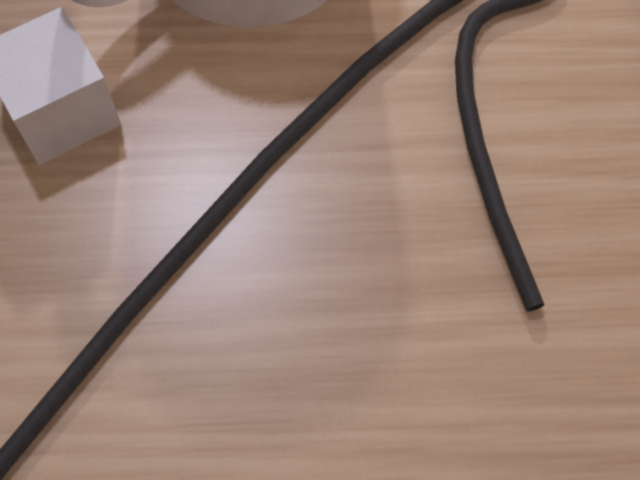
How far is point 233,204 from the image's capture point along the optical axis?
0.311 m

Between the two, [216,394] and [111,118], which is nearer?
[216,394]

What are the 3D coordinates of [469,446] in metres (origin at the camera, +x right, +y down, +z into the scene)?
(0.043, 0.060, 0.287)

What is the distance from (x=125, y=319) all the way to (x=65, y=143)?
0.063 metres

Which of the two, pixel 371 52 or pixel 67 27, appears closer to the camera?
pixel 67 27

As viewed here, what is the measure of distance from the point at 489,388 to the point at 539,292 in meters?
0.033

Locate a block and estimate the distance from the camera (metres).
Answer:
(53,86), 0.297 metres

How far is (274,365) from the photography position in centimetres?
29.6

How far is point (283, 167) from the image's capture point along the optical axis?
0.320 m

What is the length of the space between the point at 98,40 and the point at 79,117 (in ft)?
0.135

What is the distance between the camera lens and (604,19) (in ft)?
1.122

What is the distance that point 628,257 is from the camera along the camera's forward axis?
309mm

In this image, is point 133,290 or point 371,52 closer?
point 133,290

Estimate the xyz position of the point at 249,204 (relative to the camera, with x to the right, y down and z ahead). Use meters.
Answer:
(-0.022, -0.011, 0.315)

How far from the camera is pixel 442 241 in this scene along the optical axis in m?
0.311

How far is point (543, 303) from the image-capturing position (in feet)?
0.978

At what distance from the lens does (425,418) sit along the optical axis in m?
0.290

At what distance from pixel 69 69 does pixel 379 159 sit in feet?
0.329
